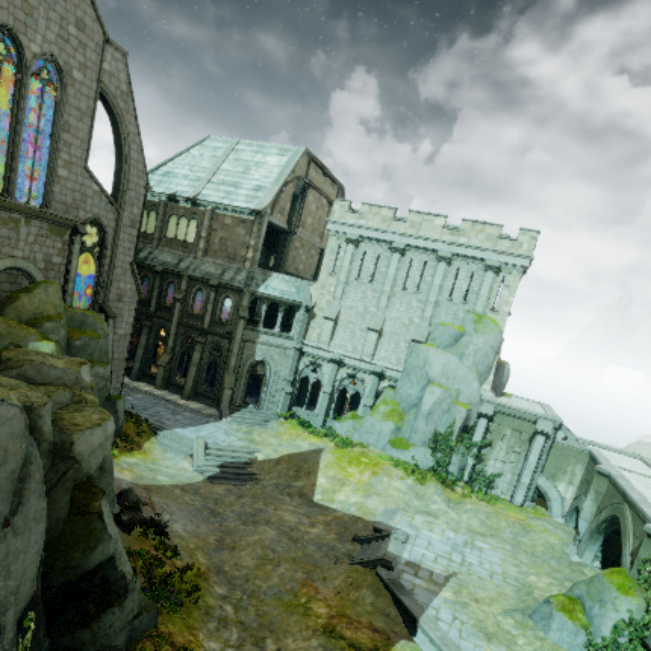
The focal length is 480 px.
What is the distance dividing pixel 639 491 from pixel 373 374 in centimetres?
1720

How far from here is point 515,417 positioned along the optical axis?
105ft

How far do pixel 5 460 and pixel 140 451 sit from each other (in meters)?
18.4

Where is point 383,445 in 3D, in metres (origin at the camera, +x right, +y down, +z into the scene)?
(3.88, 8.25, 32.52)

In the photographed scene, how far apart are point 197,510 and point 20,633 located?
12.6 metres

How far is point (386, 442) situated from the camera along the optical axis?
32383mm

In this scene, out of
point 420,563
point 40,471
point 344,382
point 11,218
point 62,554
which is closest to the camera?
point 40,471

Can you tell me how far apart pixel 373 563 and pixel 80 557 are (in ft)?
40.5

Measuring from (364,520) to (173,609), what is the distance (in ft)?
39.8

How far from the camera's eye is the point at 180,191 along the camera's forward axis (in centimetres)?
3856

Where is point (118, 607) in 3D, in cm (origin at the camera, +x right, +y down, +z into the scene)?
(-544, 741, 1149)

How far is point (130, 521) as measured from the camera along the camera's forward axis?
16273 mm

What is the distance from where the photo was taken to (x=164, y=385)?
36286 mm

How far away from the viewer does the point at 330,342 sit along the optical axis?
36359mm

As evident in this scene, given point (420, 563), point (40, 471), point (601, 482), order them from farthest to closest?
point (601, 482) → point (420, 563) → point (40, 471)

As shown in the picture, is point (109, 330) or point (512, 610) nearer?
point (512, 610)

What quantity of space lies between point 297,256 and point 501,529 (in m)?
26.4

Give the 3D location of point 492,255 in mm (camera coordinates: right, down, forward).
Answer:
(10666, -4331, 33300)

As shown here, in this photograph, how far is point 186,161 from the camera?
4089 cm

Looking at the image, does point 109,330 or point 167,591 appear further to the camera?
point 109,330

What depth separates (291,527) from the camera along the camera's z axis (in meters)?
22.1

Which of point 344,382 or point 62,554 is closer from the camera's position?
point 62,554

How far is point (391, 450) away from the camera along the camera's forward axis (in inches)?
1247
